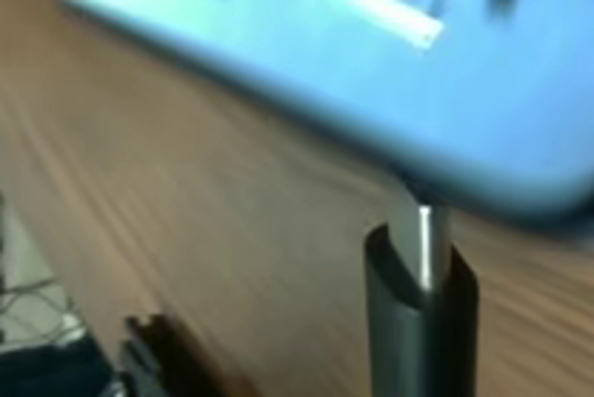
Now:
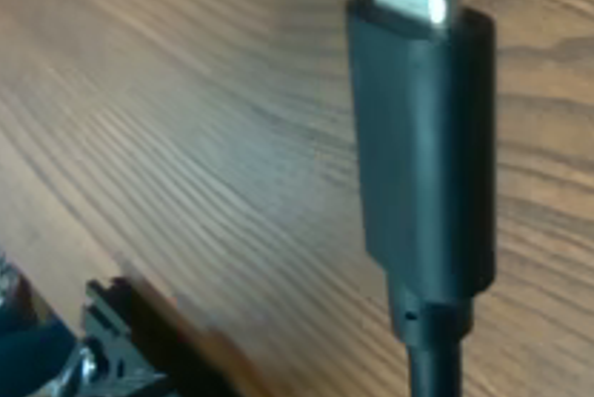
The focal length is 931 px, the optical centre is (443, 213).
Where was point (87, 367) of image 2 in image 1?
out of view
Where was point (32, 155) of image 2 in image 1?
[91, 193]
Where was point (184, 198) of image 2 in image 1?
[220, 242]
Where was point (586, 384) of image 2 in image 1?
out of view
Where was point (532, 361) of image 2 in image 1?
out of view
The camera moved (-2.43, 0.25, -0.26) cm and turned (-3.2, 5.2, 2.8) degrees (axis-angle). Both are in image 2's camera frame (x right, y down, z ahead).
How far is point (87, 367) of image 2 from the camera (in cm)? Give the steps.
Match in image 1: out of view, so can't triangulate
Estimated depth ≈ 44.9 cm
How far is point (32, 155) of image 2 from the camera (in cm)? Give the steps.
Match in image 1: (91, 193)
Lens distortion: small
Corrected for the turn = (91, 193) rotated by (3.2, -5.2, -2.8) degrees = (-12, 159)
Shift in x = -12 − 32 = -44 px
Pixels from centre = -12 − 443 = -455 px
Depth = (focal length × move right − pixels from centre × move ahead) ÷ shift = (931 × (-2.43) − (-455) × (-0.26)) ÷ (-44) = (-2262.33 − 118.3) ÷ (-44) = -2380.63 ÷ (-44) = 54.1 cm
